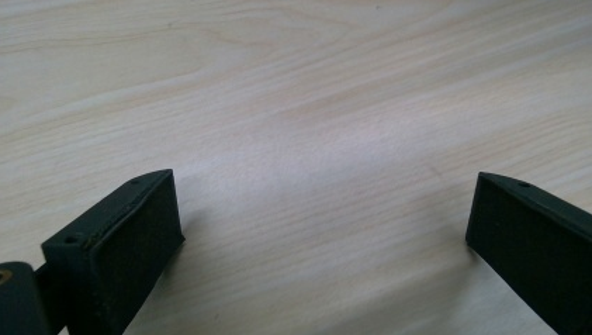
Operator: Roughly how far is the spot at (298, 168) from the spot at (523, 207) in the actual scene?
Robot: Around 9.3 centimeters.
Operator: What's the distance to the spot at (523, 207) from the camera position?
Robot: Estimated at 8.1 centimeters.
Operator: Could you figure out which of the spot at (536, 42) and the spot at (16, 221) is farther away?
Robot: My answer is the spot at (536, 42).
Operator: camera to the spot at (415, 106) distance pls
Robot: The depth is 17.3 centimeters.
